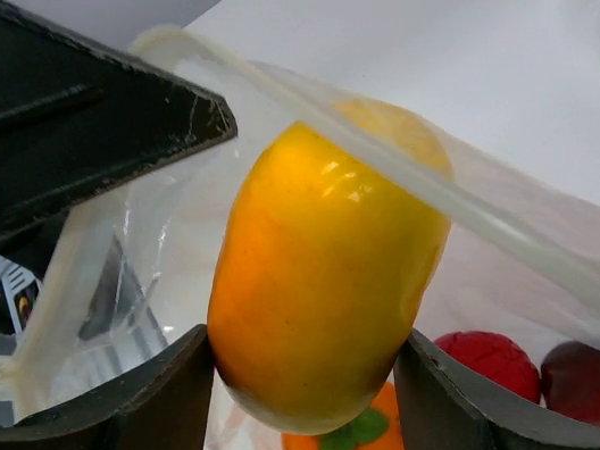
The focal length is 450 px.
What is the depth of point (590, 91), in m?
0.365
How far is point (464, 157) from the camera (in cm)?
37.5
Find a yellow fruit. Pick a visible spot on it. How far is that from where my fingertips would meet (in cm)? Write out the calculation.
Where the fingertips would meet: pixel (305, 337), depth: about 14.9 cm
Yellow fruit: pixel (331, 250), depth: about 9.6 cm
Ahead = object depth - fingertip depth = 9.6 - 14.9 = -5.3 cm
Right of the fingertips: about 0.7 cm
Down from the fingertips: about -2.6 cm
Total distance = sqrt(ahead^2 + right^2 + down^2) = sqrt((-5.3)^2 + 0.7^2 + (-2.6)^2) = 5.9 cm
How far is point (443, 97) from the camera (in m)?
0.407
